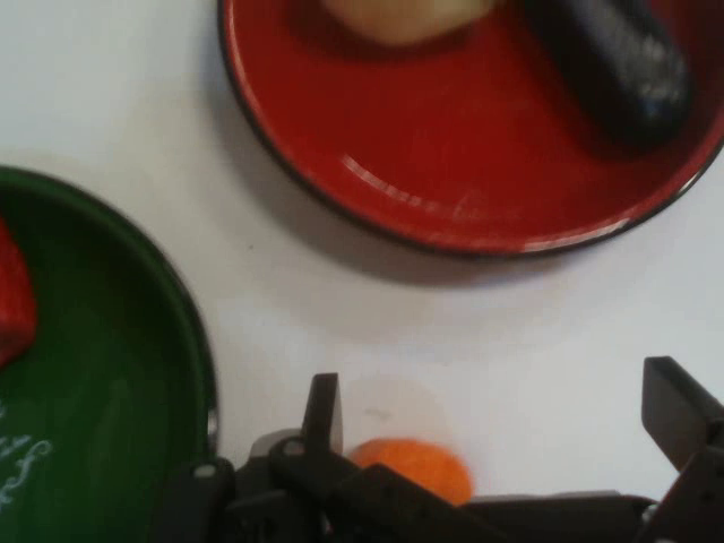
[INFO] green plate (x, y): (112, 372)
[INFO] the point at (120, 106) camera range: 331 mm
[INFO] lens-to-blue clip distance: no blue clip in view
